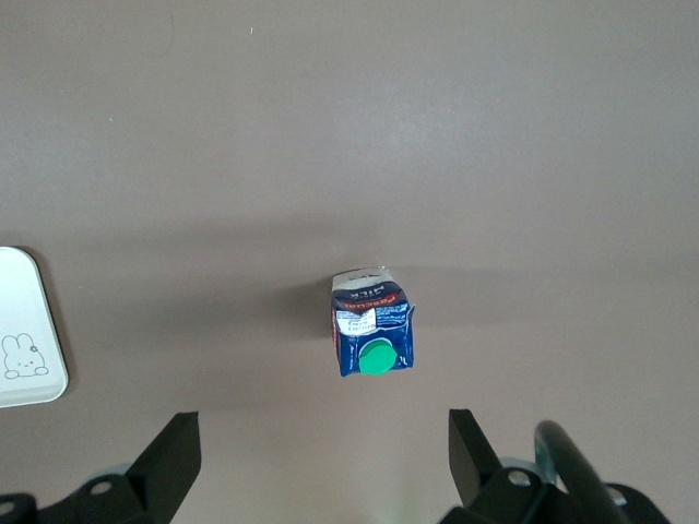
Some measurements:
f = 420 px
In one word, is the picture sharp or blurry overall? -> Sharp
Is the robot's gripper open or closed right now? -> It's open.
Moving forward 0.28 metres along where it's aimed, does the hand stay short of the milk near (370, 334)? -> no
what sideways move puts the gripper in line with the milk near (370, 334)? -> Approximately 0.029 metres right.
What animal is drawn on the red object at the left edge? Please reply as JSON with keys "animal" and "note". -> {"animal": "rabbit", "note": "The object at the left edge is white, not red."}
